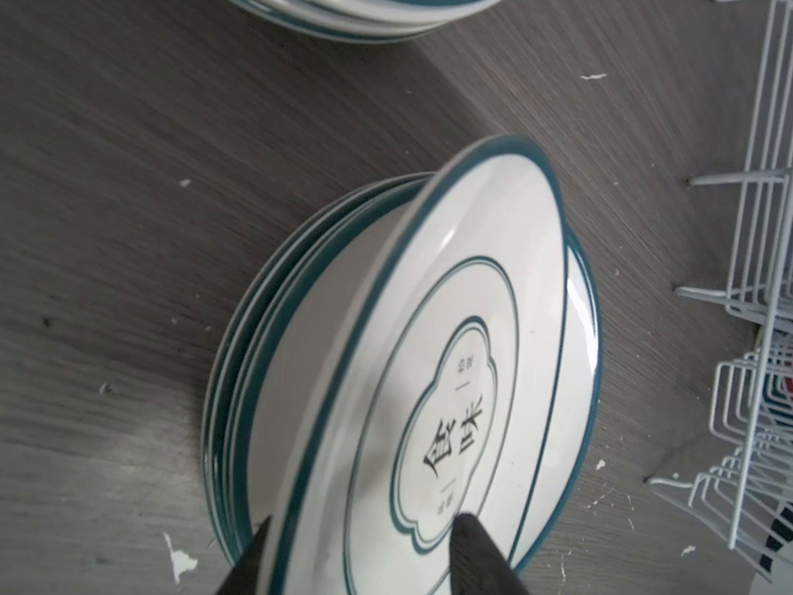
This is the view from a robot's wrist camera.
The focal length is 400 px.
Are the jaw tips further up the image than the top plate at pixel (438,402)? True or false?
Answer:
False.
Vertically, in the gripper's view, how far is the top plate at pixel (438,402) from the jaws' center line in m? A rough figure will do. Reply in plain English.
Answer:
Aligning the fingers with the top plate at pixel (438,402), as seen in the wrist camera, takes a vertical move of 0.01 m up.
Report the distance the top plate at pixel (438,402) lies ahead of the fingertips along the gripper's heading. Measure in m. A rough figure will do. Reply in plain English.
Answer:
Along the tool axis, the top plate at pixel (438,402) sits beyond the tool tip by 0.04 m.
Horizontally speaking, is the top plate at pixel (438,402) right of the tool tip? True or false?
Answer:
true
